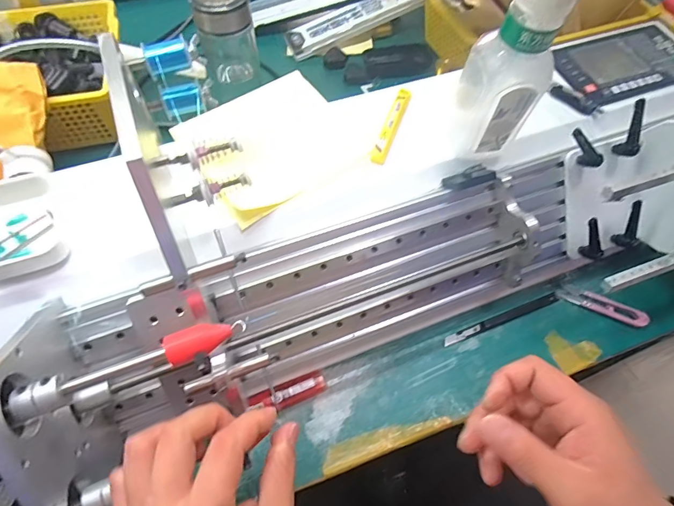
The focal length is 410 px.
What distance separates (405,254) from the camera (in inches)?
15.34

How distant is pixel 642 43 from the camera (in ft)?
1.595

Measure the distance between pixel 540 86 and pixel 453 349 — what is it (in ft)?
0.870

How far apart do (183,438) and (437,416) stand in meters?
0.263

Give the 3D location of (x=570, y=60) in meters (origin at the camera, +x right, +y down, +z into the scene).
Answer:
(0.264, -0.218, 0.470)

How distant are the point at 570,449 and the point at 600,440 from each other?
0.059 feet

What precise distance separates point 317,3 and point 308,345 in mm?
626

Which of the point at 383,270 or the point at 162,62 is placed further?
the point at 383,270

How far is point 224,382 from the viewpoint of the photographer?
293 mm

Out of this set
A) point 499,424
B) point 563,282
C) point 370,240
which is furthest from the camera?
point 563,282

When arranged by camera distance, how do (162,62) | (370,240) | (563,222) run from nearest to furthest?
(162,62) → (370,240) → (563,222)

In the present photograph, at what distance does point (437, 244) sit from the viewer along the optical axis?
0.396 metres

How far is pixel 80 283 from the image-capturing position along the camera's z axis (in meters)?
0.347

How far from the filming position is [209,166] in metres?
0.383

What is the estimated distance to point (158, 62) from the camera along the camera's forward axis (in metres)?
0.300

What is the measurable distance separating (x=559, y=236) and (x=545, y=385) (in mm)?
236

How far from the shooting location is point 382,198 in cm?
40.2

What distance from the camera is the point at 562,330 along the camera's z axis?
462 mm

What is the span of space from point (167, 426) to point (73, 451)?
9.1cm

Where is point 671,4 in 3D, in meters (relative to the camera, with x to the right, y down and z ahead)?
(0.605, -0.450, 0.751)

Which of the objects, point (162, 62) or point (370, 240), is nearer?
point (162, 62)

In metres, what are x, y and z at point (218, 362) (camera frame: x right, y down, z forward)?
(-0.087, 0.080, 0.303)
